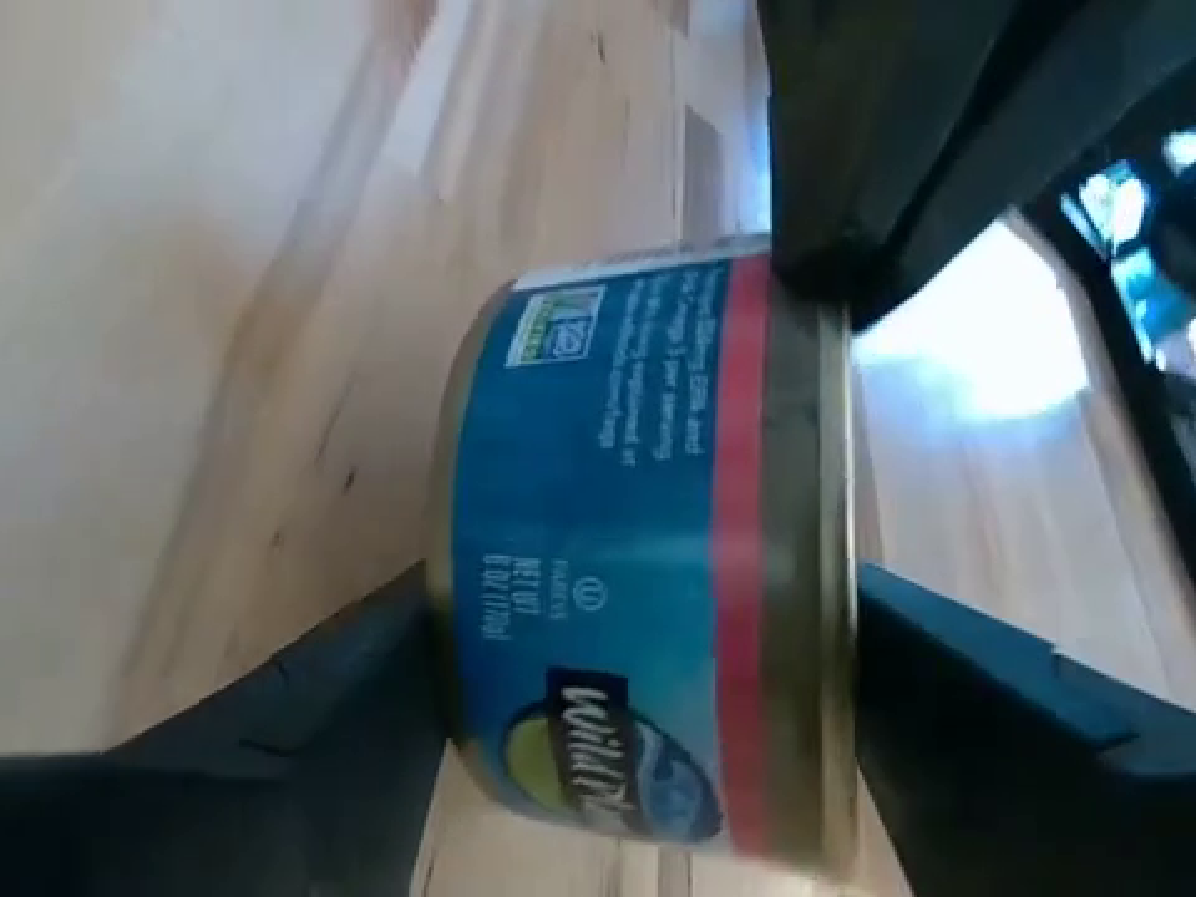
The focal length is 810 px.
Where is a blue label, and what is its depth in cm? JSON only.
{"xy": [584, 484], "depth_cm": 8.2}
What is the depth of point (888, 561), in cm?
24.0
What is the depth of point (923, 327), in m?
0.341
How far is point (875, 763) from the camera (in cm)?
9.0
